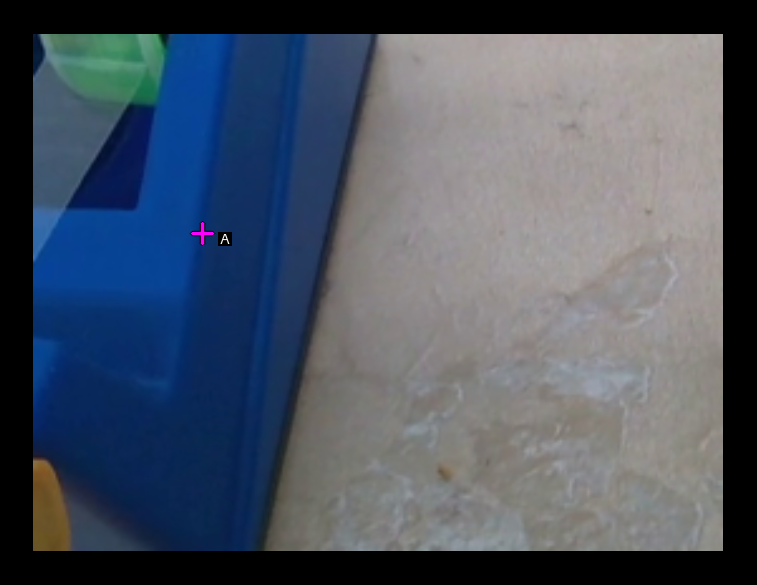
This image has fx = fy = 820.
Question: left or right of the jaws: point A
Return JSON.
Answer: {"value": "left"}

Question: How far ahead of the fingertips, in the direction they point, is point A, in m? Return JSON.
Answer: {"value_m": 0.044}

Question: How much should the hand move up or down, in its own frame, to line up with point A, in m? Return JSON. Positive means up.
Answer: {"up_m": 0.011}

